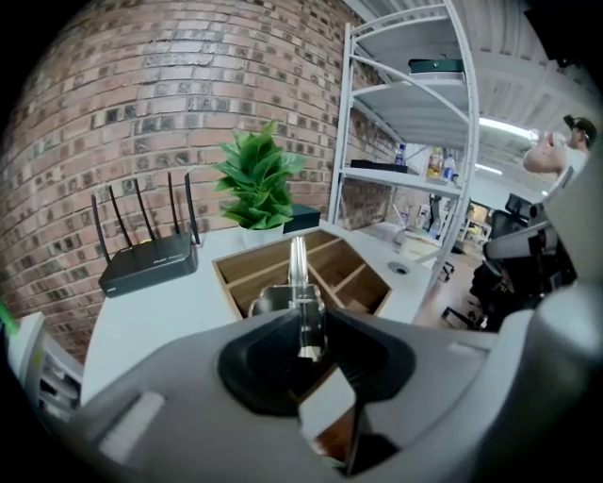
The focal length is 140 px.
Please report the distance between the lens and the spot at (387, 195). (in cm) It's 123.3 cm away.
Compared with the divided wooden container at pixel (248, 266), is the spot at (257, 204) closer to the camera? no
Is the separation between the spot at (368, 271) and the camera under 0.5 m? yes
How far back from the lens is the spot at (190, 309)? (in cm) Close to 19.3 cm.
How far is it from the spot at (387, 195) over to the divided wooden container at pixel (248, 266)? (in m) Close to 1.446 m.
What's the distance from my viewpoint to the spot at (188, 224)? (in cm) The depth is 41.5 cm.
